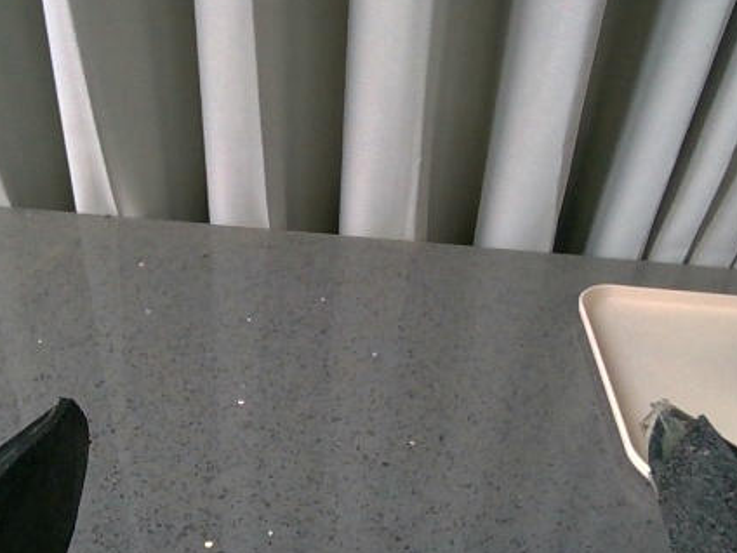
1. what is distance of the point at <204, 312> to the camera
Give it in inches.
Maybe 21.6 in.
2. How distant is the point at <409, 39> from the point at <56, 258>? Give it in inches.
14.2 in
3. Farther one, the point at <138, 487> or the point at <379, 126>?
The point at <379, 126> lies farther out.
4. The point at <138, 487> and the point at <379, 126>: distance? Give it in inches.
Roughly 14.5 in.
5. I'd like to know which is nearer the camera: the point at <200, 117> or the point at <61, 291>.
Pretty sure it's the point at <61, 291>.
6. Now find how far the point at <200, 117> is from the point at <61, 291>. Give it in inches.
Roughly 8.6 in in a straight line.
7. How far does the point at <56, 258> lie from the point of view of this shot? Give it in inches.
Roughly 23.7 in from the viewpoint.
